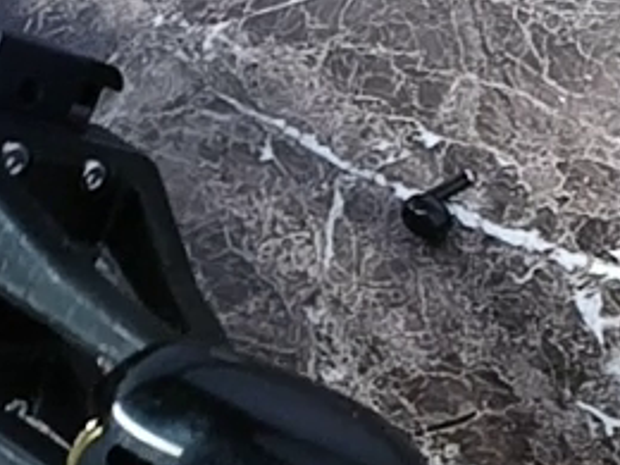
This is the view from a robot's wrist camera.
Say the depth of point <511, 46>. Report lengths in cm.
I'd estimate 32.5 cm.
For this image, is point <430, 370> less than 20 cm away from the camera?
Nope.
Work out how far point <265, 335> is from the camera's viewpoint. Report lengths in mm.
I'd say 305 mm.
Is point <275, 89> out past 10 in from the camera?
Yep.
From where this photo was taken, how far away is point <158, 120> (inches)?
Looks like 15.1 in.
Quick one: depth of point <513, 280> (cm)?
Approximately 27.8 cm.
